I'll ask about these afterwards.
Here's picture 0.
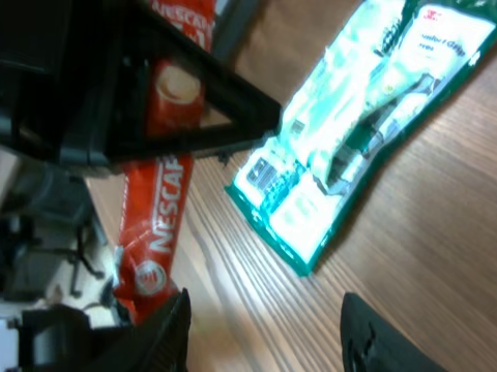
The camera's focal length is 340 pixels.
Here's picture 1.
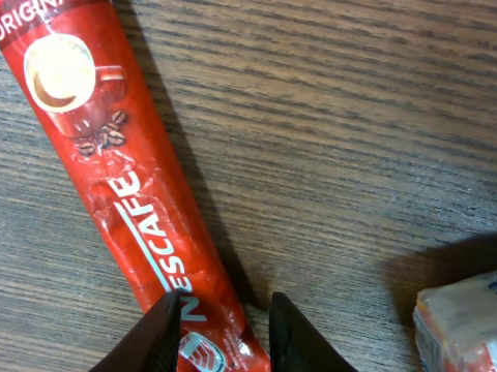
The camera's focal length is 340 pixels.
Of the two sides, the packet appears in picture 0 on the right.
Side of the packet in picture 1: left.
